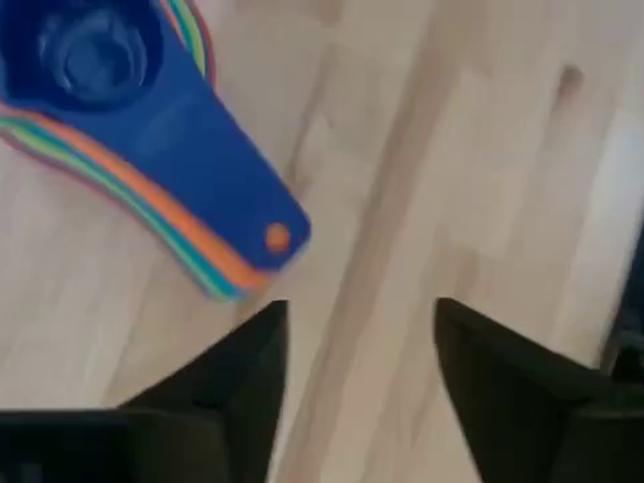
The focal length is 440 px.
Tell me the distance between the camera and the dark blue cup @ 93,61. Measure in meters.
0.16m.
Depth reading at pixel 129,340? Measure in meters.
0.21m.
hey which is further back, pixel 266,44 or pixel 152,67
Pixel 266,44.
